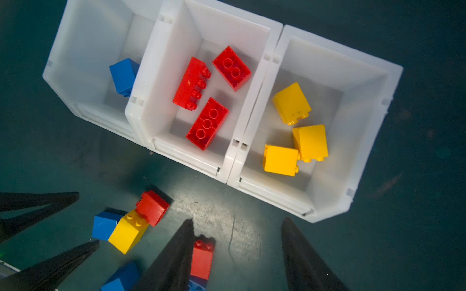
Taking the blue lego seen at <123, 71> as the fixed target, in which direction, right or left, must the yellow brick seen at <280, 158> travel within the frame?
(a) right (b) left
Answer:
b
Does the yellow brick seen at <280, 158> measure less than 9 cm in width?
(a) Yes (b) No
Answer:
a
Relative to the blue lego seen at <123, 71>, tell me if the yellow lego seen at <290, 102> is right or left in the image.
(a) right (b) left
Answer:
a
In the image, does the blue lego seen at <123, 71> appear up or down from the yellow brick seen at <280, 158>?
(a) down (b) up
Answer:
b
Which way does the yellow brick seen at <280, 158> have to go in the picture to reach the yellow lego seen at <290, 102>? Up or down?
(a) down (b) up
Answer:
b
